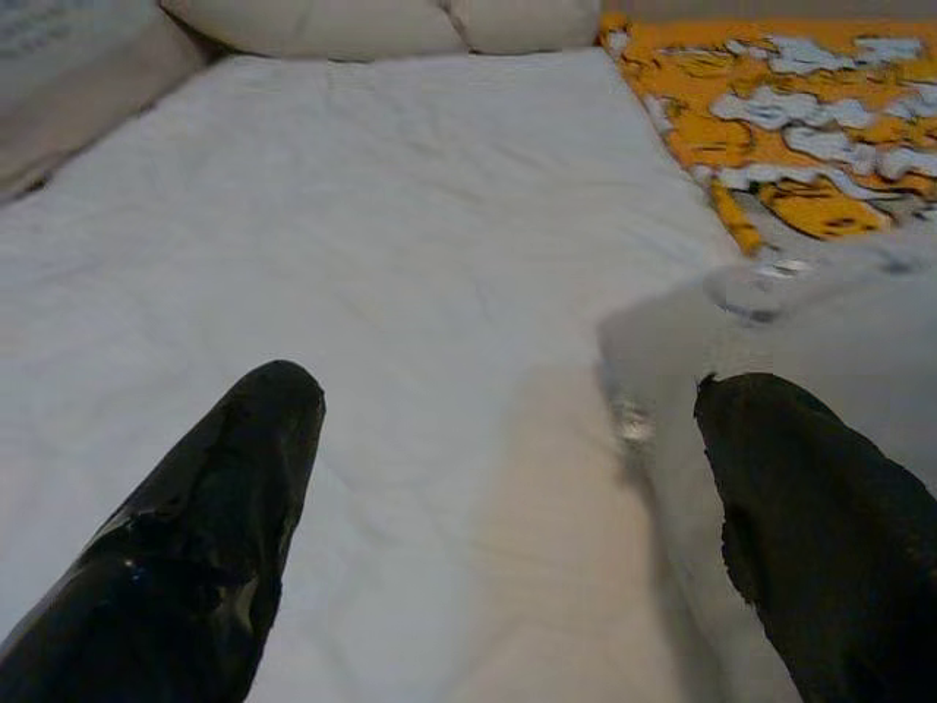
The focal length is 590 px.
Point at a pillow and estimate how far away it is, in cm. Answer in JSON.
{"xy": [343, 30], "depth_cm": 96.1}
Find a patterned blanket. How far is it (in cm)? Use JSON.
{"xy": [801, 123], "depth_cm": 70.7}
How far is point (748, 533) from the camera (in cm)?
8.5
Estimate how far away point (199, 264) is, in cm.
50.6
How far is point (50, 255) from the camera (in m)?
0.514
